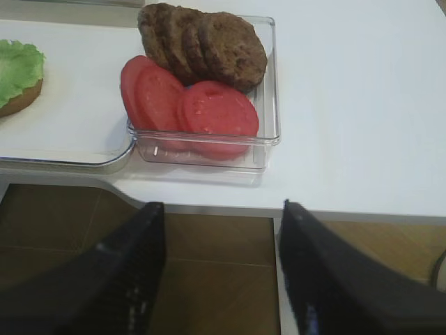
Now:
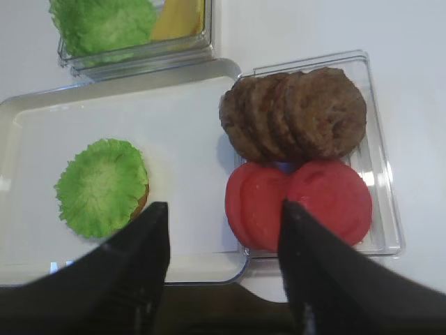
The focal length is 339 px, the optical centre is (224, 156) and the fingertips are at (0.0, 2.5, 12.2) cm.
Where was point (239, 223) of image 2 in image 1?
[132, 94]
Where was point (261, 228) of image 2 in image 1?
[153, 109]
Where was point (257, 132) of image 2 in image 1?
[170, 40]
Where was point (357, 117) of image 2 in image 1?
[258, 64]
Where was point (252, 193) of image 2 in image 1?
[149, 79]
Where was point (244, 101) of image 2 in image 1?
[164, 17]
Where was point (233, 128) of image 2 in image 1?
[149, 27]
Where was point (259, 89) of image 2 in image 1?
[180, 10]
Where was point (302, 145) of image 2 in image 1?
[208, 59]
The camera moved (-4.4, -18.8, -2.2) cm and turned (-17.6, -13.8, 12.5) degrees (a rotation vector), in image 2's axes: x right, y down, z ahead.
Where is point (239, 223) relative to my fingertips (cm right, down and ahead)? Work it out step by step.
Same point in image 1: (132, 94)
Lens distortion: small
Corrected for the turn = (132, 94) rotated by (17.6, 13.8, -12.5) degrees = (187, -3)
Shift in y = -3 - 223 = -226 px
Pixels from centre = -3 - 156 = -159 px
Depth = (focal length · move down - pixels from centre · move ahead) / shift = (339 · (-18.8) - (-159) · (-2.2)) / (-226) = (-6373.2 - 349.8) / (-226) = -6723 / (-226) = 29.7 cm
Right of the camera = (x - centre x) · depth / focal length = (239 - 224) · 29.7 / 339 = 1.3 cm
Down from the camera = (y - centre y) · depth / focal length = (223 - 156) · 29.7 / 339 = 5.9 cm
From the fingertips = (right, down, depth) - fingertips = (1.3, 5.9, 29.7) - (0.0, 2.5, 12.2) = (1.3, 3.4, 17.5) cm
Is that point where the fingertips would close? no
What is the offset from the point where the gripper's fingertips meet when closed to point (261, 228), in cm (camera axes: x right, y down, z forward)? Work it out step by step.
Same point in image 1: (153, 109)
Lens distortion: small
Corrected for the turn = (153, 109) rotated by (17.6, 13.8, -12.5) degrees = (212, 7)
Shift in y = 7 - 228 = -221 px
Pixels from centre = 7 - 156 = -149 px
Depth = (focal length · move down - pixels from centre · move ahead) / shift = (339 · (-18.8) - (-149) · (-2.2)) / (-221) = (-6373.2 - 327.8) / (-221) = -6701 / (-221) = 30.3 cm
Right of the camera = (x - centre x) · depth / focal length = (261 - 224) · 30.3 / 339 = 3.3 cm
Down from the camera = (y - centre y) · depth / focal length = (228 - 156) · 30.3 / 339 = 6.4 cm
From the fingertips = (right, down, depth) - fingertips = (3.3, 6.4, 30.3) - (0.0, 2.5, 12.2) = (3.3, 3.9, 18.1) cm
Is that point where the fingertips would close? no
